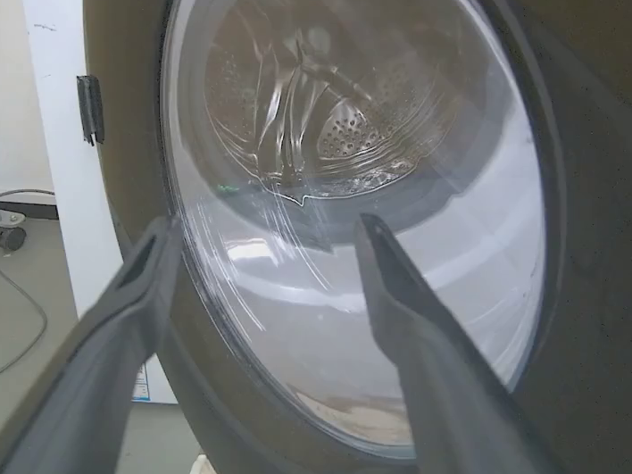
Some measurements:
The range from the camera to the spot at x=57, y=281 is 87 cm.
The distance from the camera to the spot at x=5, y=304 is 80 cm.
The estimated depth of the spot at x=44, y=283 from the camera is 86 cm.
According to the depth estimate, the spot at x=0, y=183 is 99 cm from the camera.
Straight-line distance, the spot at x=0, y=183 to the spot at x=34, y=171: 10 cm.
